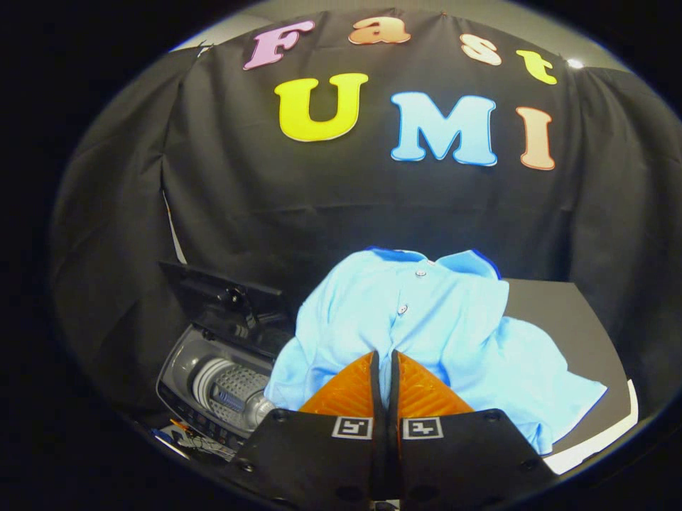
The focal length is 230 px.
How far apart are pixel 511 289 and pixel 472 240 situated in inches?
21.49

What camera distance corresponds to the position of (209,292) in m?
0.353

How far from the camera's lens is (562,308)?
0.716 ft

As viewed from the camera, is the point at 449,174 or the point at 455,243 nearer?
the point at 449,174

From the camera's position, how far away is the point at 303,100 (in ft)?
2.117

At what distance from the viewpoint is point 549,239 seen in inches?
25.71

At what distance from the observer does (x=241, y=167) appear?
30.09 inches

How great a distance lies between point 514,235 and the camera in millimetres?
701

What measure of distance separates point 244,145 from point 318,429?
3.046ft

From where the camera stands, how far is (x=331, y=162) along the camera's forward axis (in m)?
0.753

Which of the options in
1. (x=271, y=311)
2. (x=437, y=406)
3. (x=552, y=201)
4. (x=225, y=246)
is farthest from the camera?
(x=225, y=246)

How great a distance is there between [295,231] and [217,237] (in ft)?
1.126

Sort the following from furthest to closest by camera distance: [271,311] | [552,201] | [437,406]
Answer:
1. [552,201]
2. [271,311]
3. [437,406]

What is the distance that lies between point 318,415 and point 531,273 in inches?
41.74

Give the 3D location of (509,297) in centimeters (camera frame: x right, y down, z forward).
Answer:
(24.3, 6.9, 26.9)

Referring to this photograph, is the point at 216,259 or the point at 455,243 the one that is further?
the point at 216,259

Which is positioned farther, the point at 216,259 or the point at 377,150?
the point at 216,259

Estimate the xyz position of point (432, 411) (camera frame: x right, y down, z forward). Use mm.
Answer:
(33, 74, 69)

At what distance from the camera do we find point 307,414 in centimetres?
6.9

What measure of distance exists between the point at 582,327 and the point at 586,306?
59 millimetres

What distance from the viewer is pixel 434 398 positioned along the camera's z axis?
7.9 cm

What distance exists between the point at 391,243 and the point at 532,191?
594 mm

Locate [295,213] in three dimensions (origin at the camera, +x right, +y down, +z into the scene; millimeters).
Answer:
(-176, -177, 852)
